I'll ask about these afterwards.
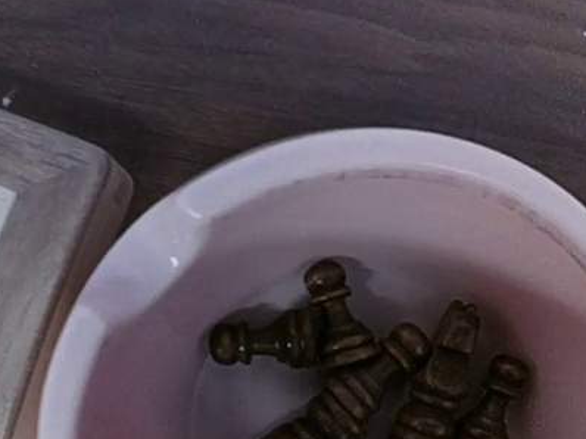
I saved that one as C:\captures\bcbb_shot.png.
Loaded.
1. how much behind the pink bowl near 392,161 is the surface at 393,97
~2.3 inches
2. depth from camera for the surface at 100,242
~5.0 inches
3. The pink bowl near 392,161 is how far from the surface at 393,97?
~2.6 inches
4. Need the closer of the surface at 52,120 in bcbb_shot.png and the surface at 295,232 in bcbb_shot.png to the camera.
The surface at 295,232 in bcbb_shot.png
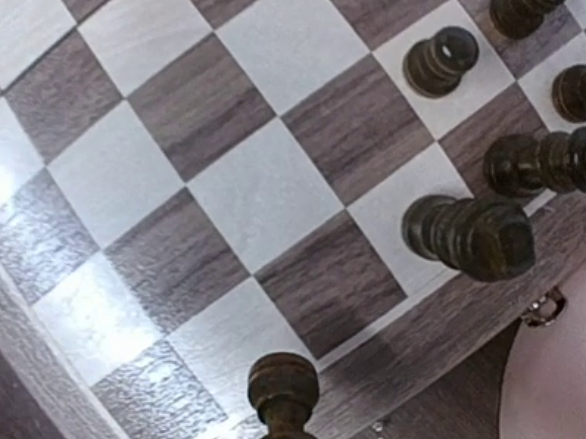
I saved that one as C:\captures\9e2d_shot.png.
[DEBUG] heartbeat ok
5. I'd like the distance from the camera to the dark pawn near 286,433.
~3.6 inches
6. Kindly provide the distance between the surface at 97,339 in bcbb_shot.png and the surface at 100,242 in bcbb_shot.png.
~1.8 inches
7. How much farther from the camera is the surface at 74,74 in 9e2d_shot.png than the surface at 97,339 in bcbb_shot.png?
1.7 inches
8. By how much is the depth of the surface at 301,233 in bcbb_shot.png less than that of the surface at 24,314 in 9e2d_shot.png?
0.9 inches
